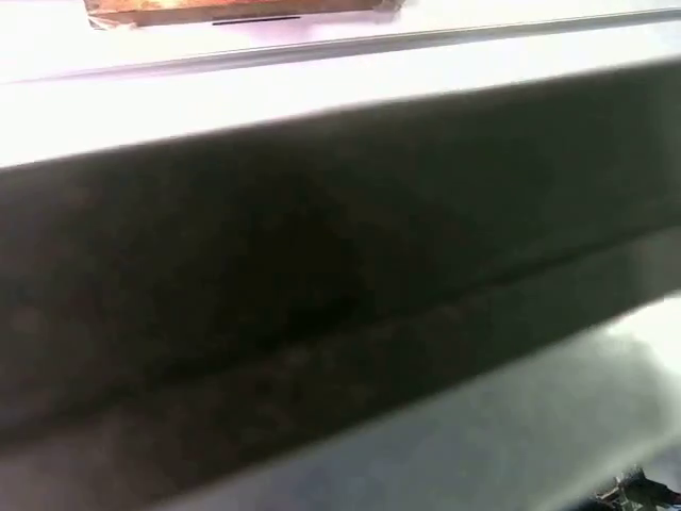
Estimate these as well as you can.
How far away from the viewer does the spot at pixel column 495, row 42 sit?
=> 248 millimeters
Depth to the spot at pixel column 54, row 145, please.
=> 173 millimeters
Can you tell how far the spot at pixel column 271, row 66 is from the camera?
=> 207 millimeters
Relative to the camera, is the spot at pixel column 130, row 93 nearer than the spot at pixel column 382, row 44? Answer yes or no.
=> Yes
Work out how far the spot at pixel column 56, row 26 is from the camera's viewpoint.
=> 180 millimeters
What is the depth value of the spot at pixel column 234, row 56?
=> 202 millimeters
